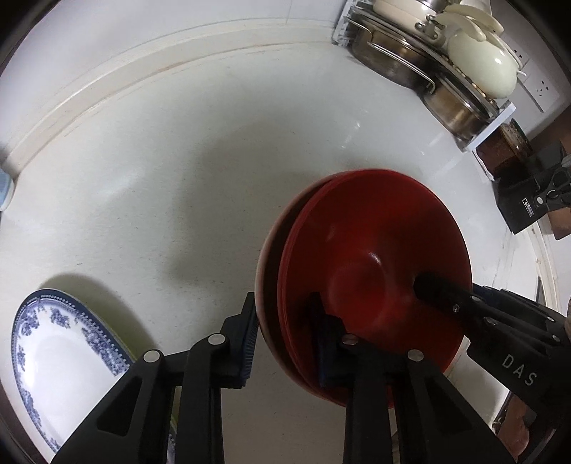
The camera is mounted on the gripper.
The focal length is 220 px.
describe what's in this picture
A black gripper is at a round dark red cup or bowl over a white table, with a blue-patterned white plate at lower left and a rack of metal pots and white dishware at upper right.

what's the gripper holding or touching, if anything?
It looks to be holding a round dark red object, like a cup or bowl, between its black fingers.

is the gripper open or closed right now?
The gripper is open, with its black fingers spread apart.

Which would the camera see as farther away: the point at (173, 76) or the white desk at pixel (171, 200)?
the point at (173, 76)

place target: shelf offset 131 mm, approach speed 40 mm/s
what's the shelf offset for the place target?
The shelf offset is 131 mm.

